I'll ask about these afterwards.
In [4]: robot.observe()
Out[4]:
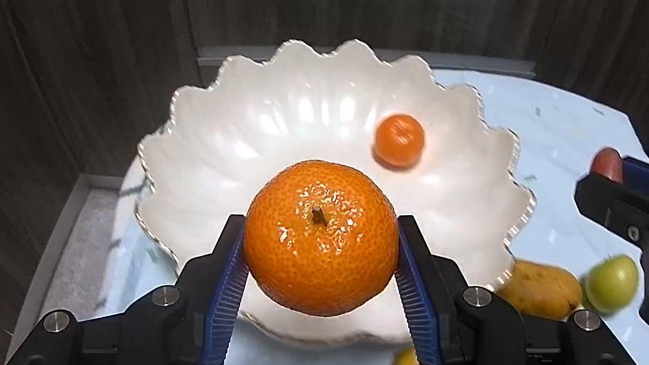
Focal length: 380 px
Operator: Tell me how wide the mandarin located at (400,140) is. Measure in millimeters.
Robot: 46
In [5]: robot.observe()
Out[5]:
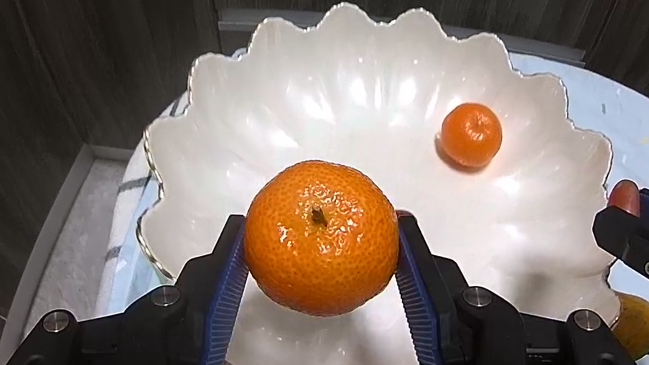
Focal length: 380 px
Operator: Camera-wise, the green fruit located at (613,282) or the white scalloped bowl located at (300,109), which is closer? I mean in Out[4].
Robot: green fruit
